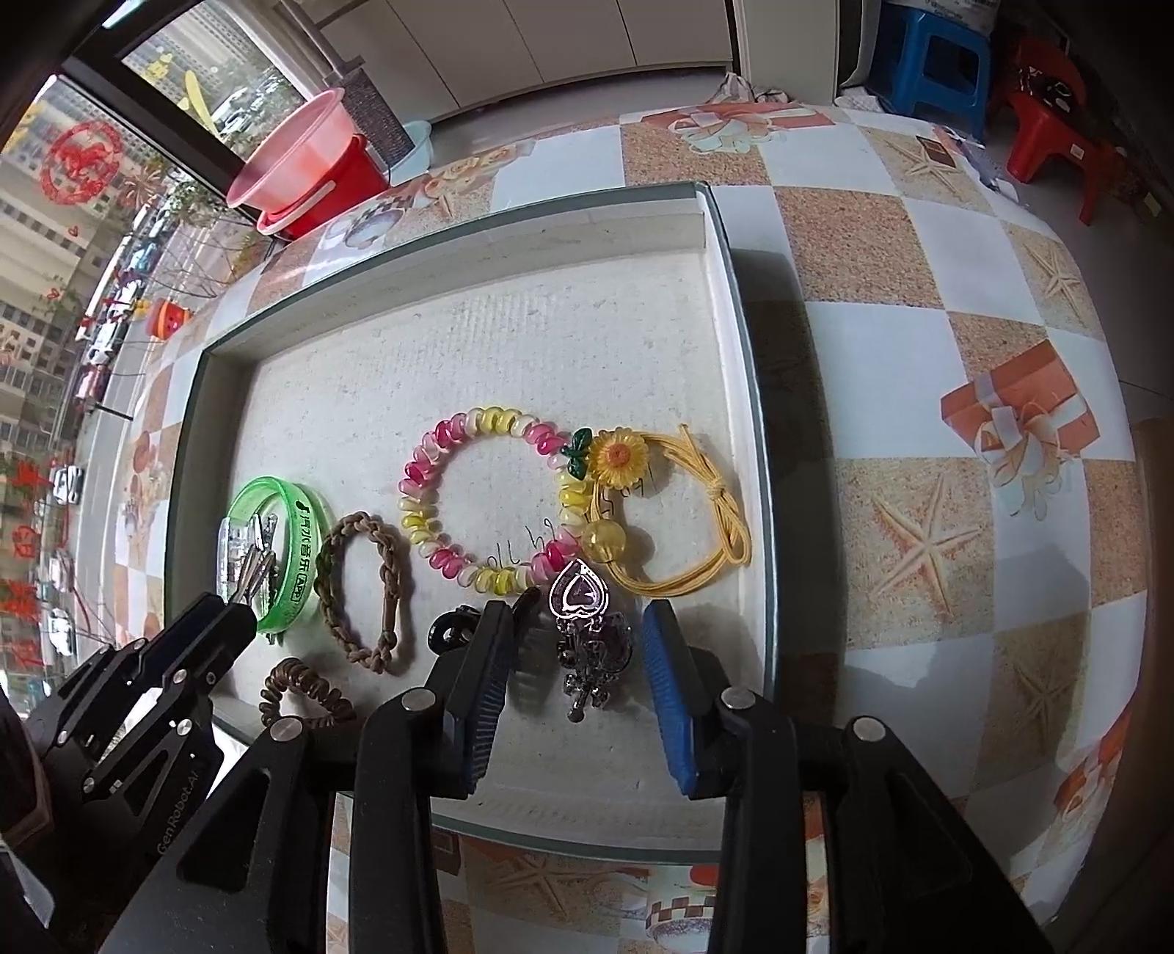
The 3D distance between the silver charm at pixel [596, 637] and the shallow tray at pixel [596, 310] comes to 4.6 inches.
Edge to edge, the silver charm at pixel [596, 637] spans 0.9 inches.
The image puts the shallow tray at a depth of 6.3 inches.
